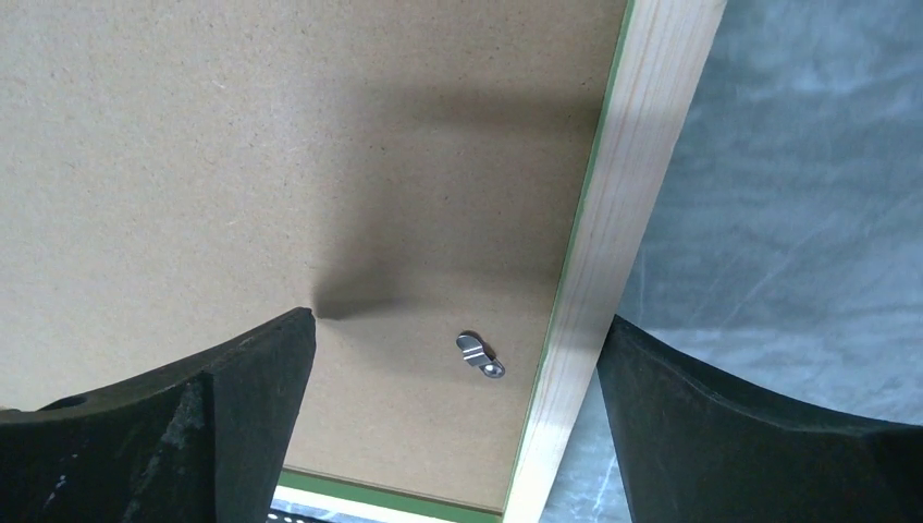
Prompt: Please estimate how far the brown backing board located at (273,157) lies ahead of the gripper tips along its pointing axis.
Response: 2.2 centimetres

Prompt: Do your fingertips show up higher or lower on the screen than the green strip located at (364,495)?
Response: Higher

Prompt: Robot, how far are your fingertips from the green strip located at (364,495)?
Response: 12.9 centimetres

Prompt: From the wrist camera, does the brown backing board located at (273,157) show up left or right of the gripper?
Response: Left

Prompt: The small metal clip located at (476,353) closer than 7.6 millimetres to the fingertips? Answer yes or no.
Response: No

